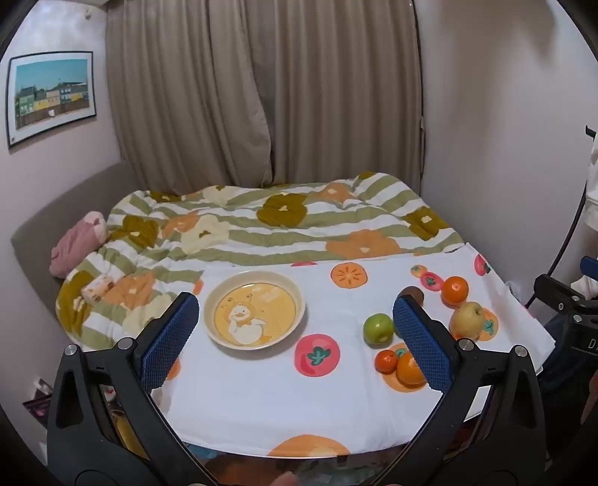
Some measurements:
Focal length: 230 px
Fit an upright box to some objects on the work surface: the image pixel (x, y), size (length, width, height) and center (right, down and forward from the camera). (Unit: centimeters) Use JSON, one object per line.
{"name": "orange fruit", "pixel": [386, 361], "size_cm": [3.5, 2.8, 3.1], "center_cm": [13.3, 19.1, 30.6]}

